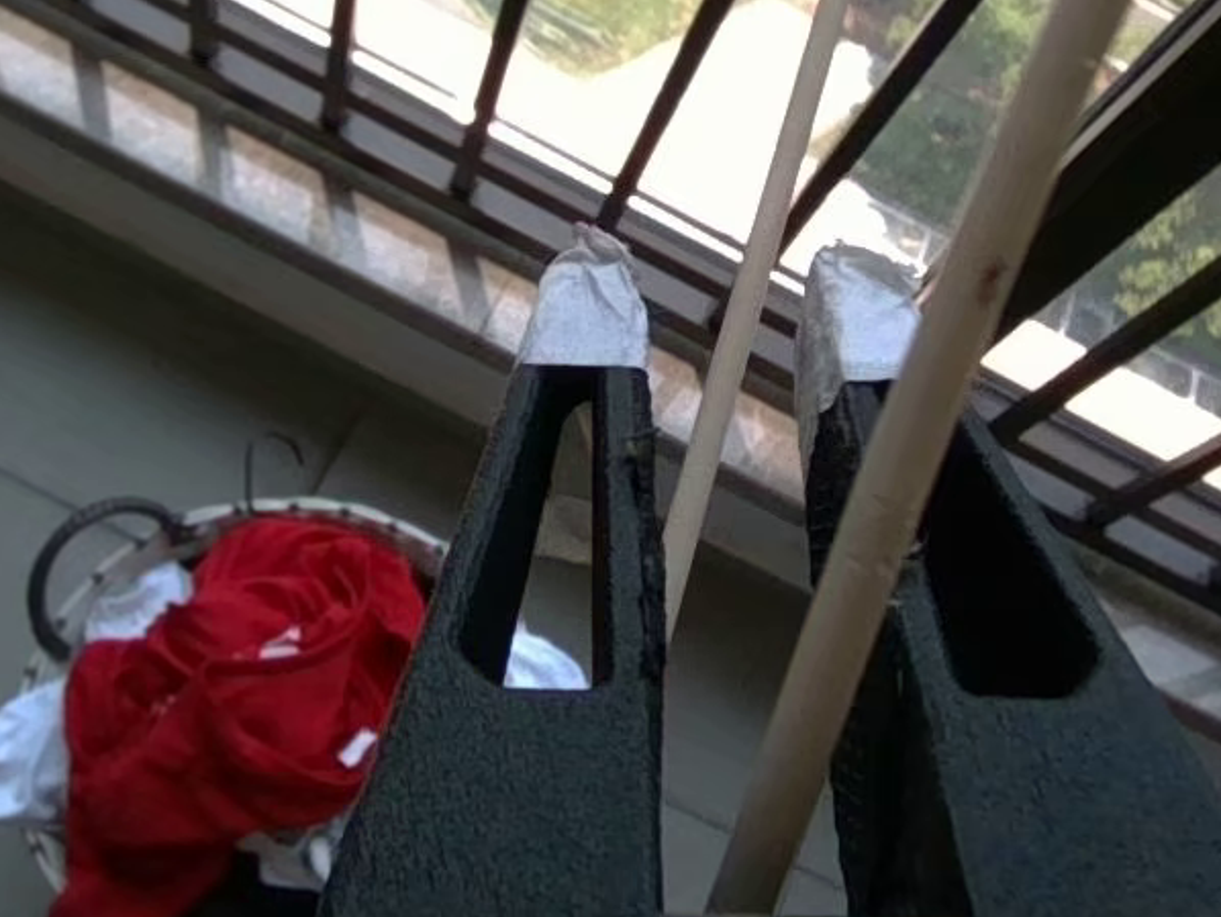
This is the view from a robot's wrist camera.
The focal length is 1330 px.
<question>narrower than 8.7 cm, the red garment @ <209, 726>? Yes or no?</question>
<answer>No.</answer>
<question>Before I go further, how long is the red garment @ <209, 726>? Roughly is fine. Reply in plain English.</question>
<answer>Somewhere around 29 cm.</answer>
